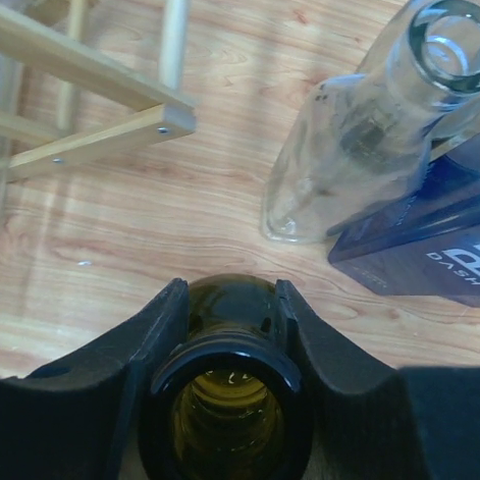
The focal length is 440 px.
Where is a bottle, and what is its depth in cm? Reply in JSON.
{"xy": [352, 161], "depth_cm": 17.7}
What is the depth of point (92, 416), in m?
0.055
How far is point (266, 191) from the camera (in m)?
0.368
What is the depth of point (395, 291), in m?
0.328
